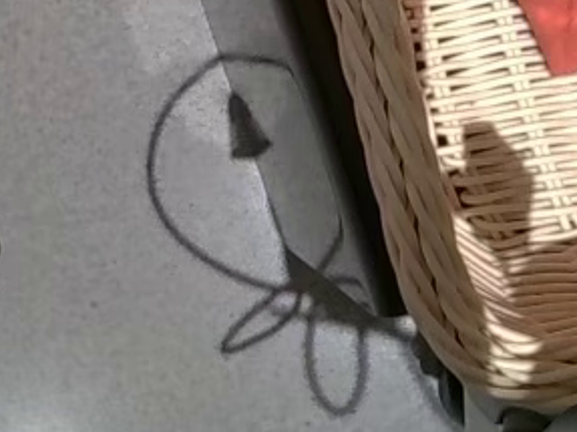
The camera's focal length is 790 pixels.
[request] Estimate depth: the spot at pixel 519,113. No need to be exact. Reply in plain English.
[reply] The spot at pixel 519,113 sits 248mm from the camera.
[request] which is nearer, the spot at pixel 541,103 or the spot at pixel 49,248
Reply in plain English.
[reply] Looking at the spot at pixel 541,103 and the spot at pixel 49,248, what sits nearer the lens is the spot at pixel 541,103.
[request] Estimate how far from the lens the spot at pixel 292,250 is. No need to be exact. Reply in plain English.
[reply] From the lens, the spot at pixel 292,250 is about 607mm away.
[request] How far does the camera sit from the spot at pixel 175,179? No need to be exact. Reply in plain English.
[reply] Judging by eye, the spot at pixel 175,179 is 610mm from the camera.
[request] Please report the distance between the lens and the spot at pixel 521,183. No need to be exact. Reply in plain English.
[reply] The picture puts the spot at pixel 521,183 at a depth of 247mm.
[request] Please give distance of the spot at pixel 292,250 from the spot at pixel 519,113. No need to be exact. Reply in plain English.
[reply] The distance of the spot at pixel 292,250 from the spot at pixel 519,113 is about 370mm.
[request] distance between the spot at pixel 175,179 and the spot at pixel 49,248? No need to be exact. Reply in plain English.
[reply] The real-world distance between the spot at pixel 175,179 and the spot at pixel 49,248 is approximately 118mm.
